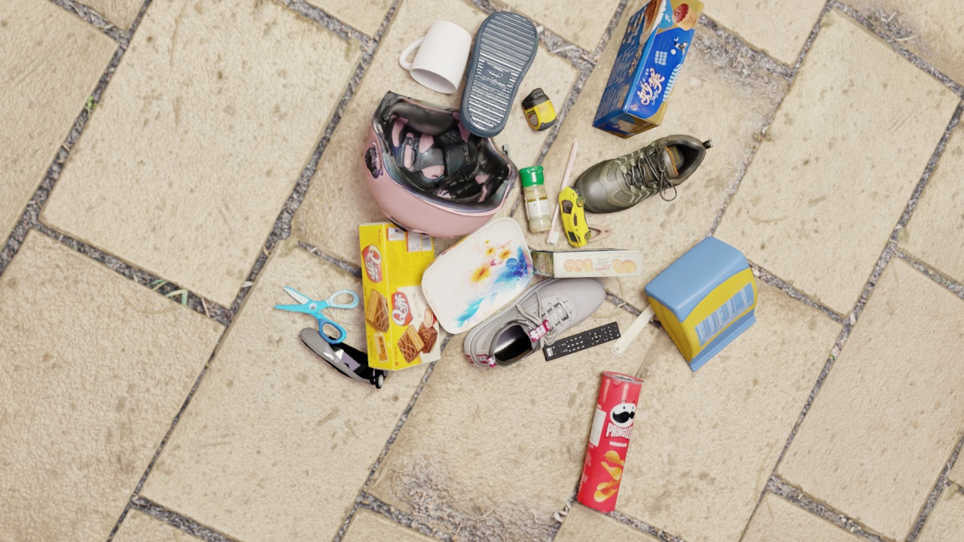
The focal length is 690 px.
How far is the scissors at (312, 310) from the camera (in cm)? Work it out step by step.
Opposite edges: (275, 306), (357, 306)
True size parallel to the image plane ≈ 13.3 cm
Size in pixels = 357 − 275 = 82 px
Depth = focal length × true size ÷ size in pixels = 690 × 13.3 ÷ 82 = 111.9 cm
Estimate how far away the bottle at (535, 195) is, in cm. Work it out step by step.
Opposite edges: (530, 166), (541, 232)
True size parallel to the image plane ≈ 11.3 cm
Size in pixels = √((541 − 530)² + (232 − 166)²) = 67 px
Depth = focal length × true size ÷ size in pixels = 690 × 11.3 ÷ 67 = 116.4 cm
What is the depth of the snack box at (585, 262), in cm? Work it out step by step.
Opposite edges: (533, 264), (641, 263)
True size parallel to the image plane ≈ 17.7 cm
Size in pixels = √((641 − 533)² + (264 − 263)²) = 108 px
Depth = focal length × true size ÷ size in pixels = 690 × 17.7 ÷ 108 = 113.1 cm
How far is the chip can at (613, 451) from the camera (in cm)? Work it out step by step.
Opposite edges: (622, 373), (594, 508)
True size parallel to the image plane ≈ 23.9 cm
Size in pixels = √((622 − 594)² + (508 − 373)²) = 138 px
Depth = focal length × true size ÷ size in pixels = 690 × 23.9 ÷ 138 = 119.5 cm
